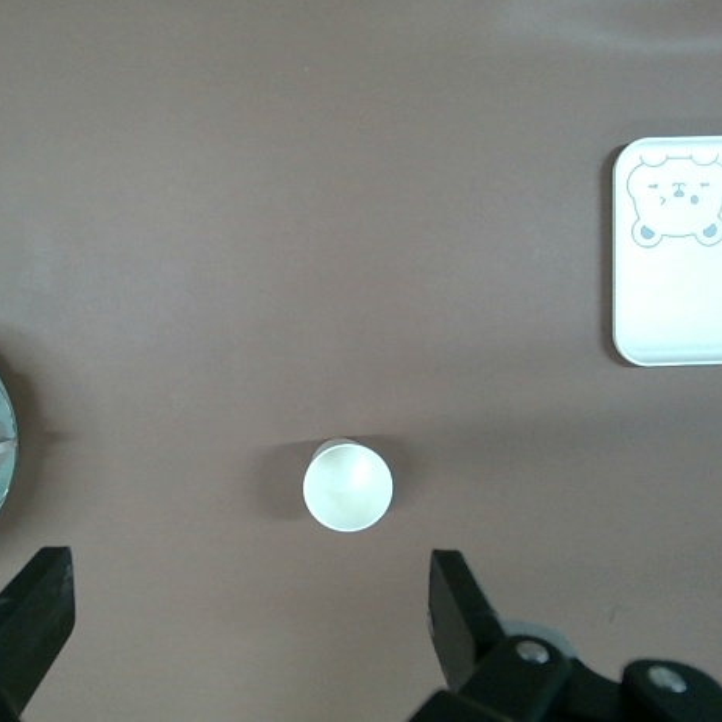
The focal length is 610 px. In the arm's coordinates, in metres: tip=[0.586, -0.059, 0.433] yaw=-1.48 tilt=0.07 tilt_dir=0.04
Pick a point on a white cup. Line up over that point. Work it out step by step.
White cup: at (349, 480)
Going straight down, the gripper lands at: (278, 408)
Gap right in the image ≈ 0.061 m
Gap up in the image ≈ -0.055 m
Image right, in the arm's axes = (cos(yaw), sin(yaw)) = (cos(-1.48), sin(-1.48)) = (0.091, -0.996)
Image up, in the arm's axes = (-sin(yaw), cos(yaw)) = (0.996, 0.091)
Move = gap right × image right + gap up × image up = 0.061 × (0.091, -0.996) + (-0.055) × (0.996, 0.091) = (-0.049, -0.066) m
Goal = tip + move = (0.586, -0.059) + (-0.049, -0.066) = (0.537, -0.125) m
Length of the move = √((-0.049)² + (-0.066)²) = 0.082 m
Lined up already (within 0.02 m)? 0.082 ≥ 0.02, so no
